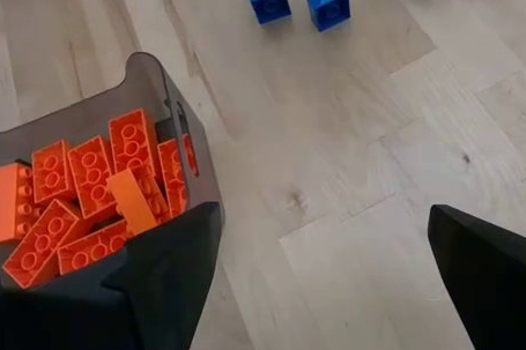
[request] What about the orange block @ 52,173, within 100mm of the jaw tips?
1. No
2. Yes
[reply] 1
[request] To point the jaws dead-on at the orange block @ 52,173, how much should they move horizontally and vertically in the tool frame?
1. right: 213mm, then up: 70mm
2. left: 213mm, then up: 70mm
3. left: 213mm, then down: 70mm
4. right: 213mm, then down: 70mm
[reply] 3
